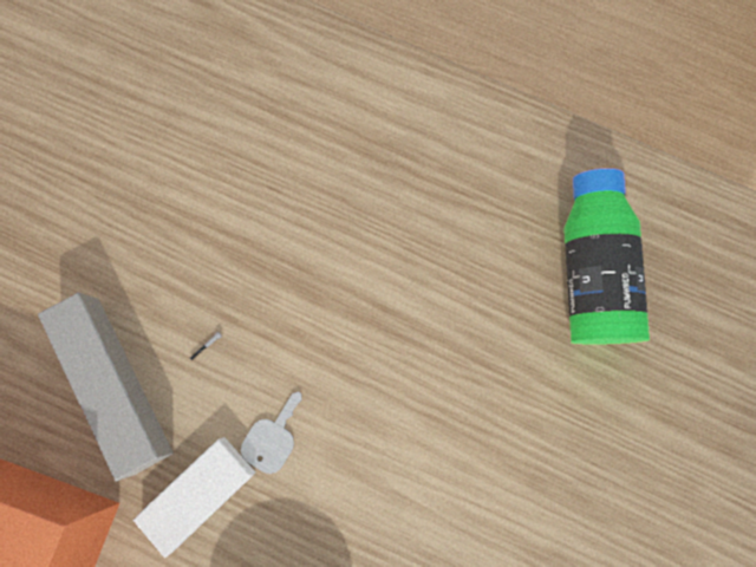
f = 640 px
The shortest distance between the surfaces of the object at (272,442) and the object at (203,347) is 2 inches.
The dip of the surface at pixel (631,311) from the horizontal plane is 16°.
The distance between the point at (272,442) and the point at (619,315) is 8 inches.
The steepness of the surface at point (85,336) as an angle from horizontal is 0°.
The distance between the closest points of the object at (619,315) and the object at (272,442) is 7 inches.
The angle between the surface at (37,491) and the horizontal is 90°.
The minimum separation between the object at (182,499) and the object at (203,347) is 2 inches.
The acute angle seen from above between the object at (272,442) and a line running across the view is 59°.
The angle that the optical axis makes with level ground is 80°.
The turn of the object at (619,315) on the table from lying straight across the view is 90°.
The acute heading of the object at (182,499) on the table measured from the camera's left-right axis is 44°.
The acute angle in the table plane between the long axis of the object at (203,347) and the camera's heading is 50°.
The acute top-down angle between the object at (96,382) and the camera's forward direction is 27°.
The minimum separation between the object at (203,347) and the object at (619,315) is 8 inches.
